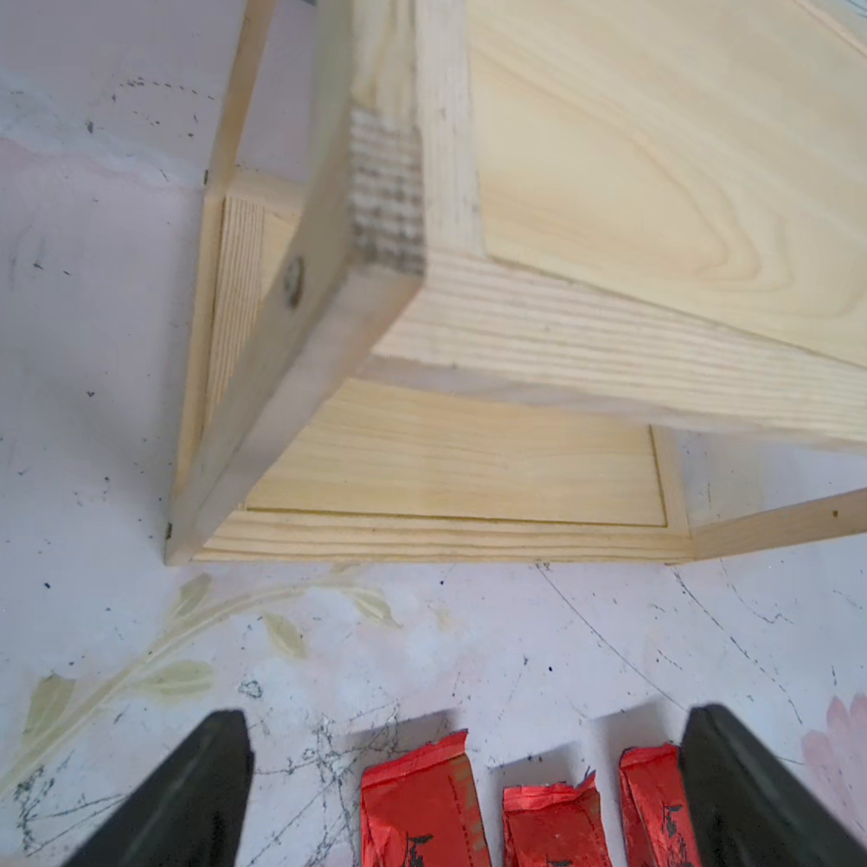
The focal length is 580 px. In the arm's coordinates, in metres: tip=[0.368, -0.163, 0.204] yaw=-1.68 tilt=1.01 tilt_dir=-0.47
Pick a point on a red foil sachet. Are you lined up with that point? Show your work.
Red foil sachet: at (664, 866)
Spot straight below the gripper: (251, 724)
Gap right in the picture ≈ 0.207 m
Gap up in the picture ≈ -0.063 m
Picture right, in the arm's axes = (cos(yaw), sin(yaw)) = (cos(-1.68), sin(-1.68)) = (-0.109, -0.994)
Picture up, in the arm's axes = (-sin(yaw), cos(yaw)) = (0.994, -0.109)
Move = gap right × picture right + gap up × picture up = 0.207 × (-0.109, -0.994) + (-0.063) × (0.994, -0.109) = (-0.085, -0.199) m
New position = tip + move = (0.368, -0.163) + (-0.085, -0.199) = (0.283, -0.362) m
Length of the move = √((-0.085)² + (-0.199)²) = 0.216 m
Lined up (within 0.02 m)? 0.216 ≥ 0.02, so no
